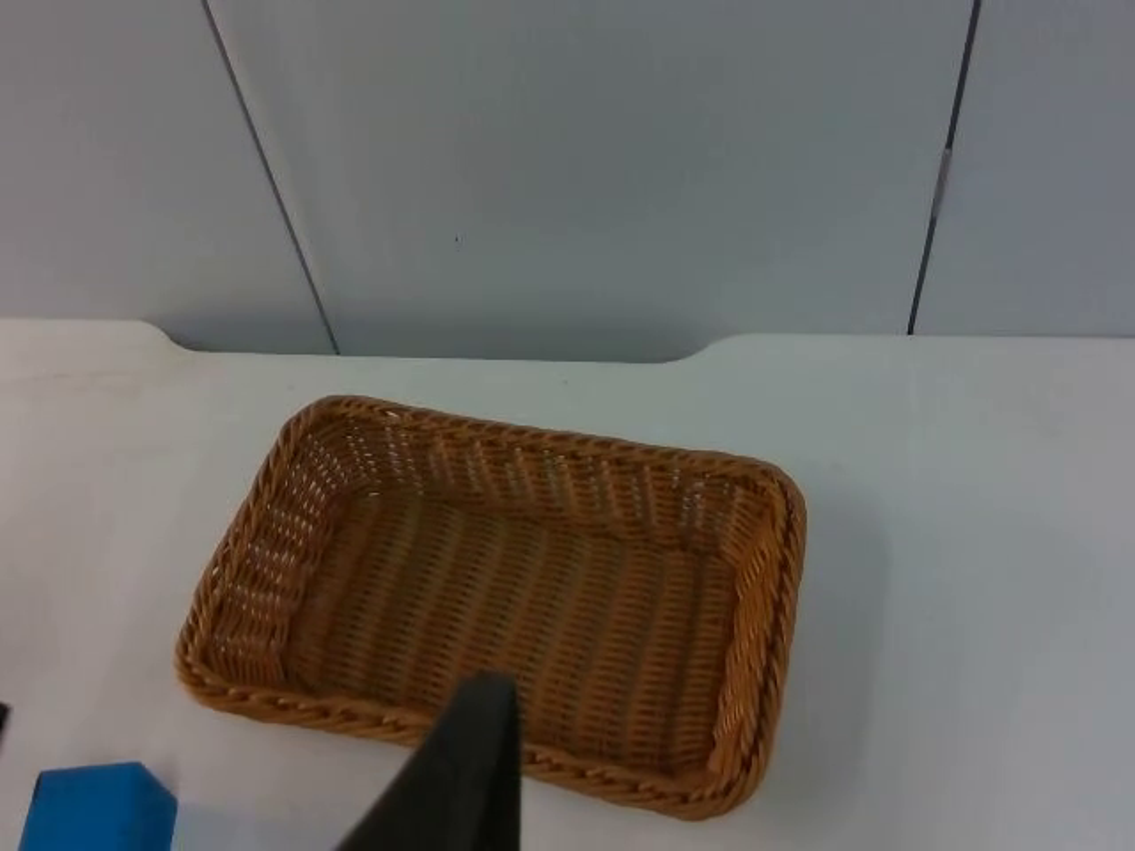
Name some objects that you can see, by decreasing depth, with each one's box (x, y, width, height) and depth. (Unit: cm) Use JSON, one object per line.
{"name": "brown wicker basket", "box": [176, 397, 629, 422], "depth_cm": 58.9}
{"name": "blue box", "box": [20, 762, 157, 89], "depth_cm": 50.3}

